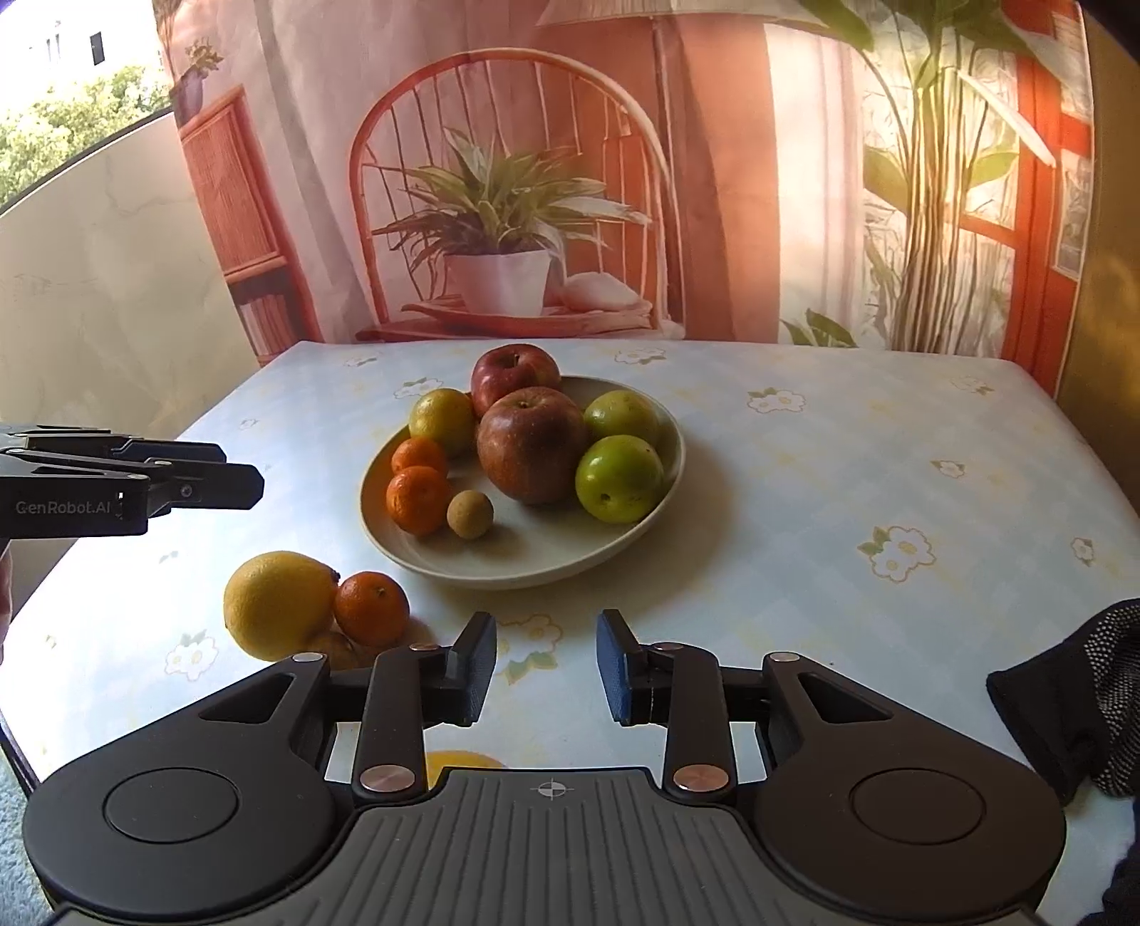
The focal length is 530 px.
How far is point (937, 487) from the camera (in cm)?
26.4
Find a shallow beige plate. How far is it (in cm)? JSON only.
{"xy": [543, 545], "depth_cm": 28.2}
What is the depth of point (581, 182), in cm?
49.4
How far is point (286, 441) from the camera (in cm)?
43.8
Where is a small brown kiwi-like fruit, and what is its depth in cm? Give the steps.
Pixel: (469, 512)
Opposite edges: (453, 531), (487, 497)
Size in the image = sqrt((487 - 453)^2 + (531 - 497)^2) = 48 px
True size: about 2.6 cm
Distance from the camera = focal length * true size / size in the image = 530 * 2.6 / 48 = 28.7 cm
